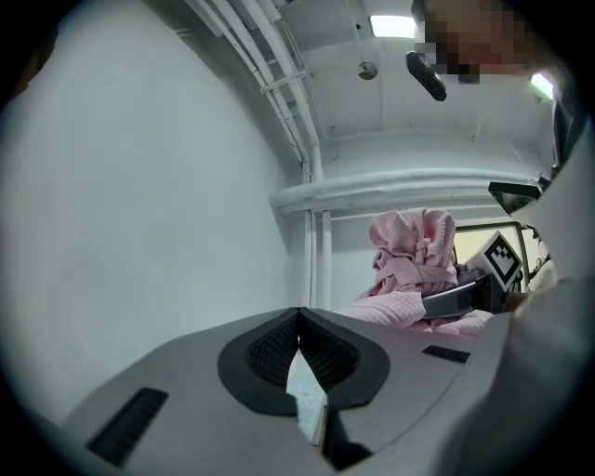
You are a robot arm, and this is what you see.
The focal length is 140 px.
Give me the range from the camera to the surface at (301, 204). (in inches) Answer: 53
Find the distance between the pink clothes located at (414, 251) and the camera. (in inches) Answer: 6
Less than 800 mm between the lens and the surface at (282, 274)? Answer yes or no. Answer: no
